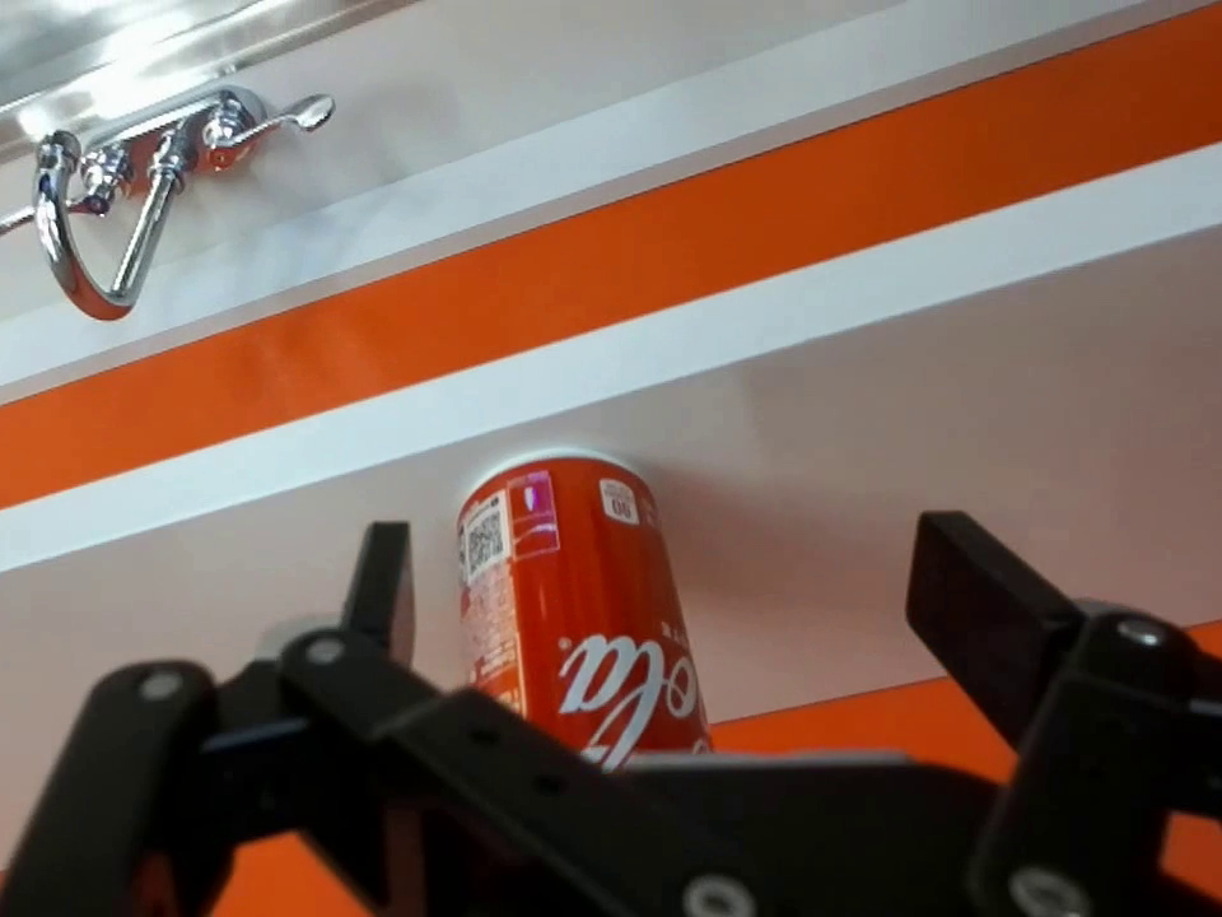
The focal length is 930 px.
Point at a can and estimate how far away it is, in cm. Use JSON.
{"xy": [574, 585], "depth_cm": 22.2}
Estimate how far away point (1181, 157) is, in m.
0.22
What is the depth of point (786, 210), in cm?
59.1
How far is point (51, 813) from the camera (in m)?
0.09
